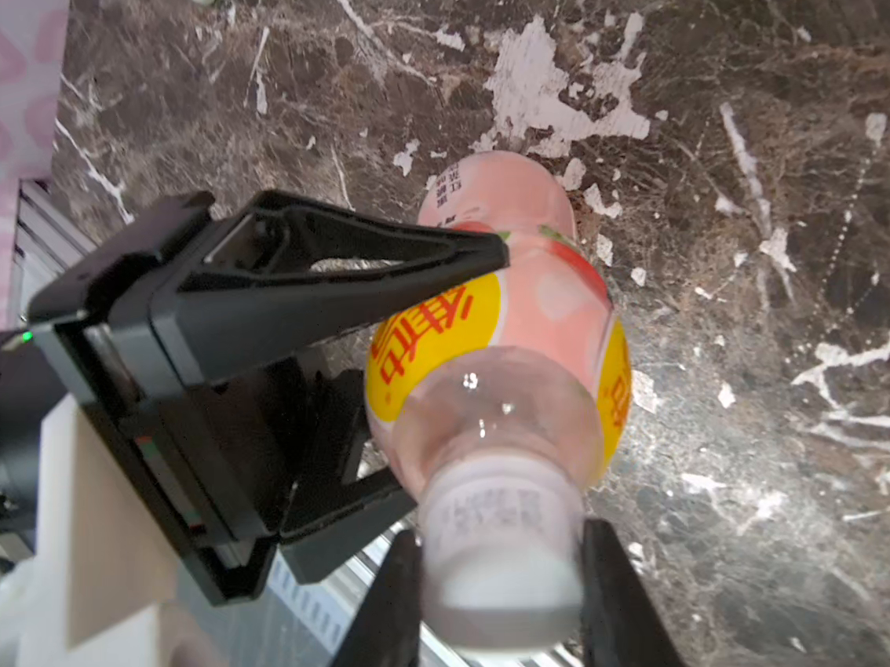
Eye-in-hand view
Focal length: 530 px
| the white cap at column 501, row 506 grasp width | 2.5 cm |
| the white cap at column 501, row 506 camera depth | 8.6 cm |
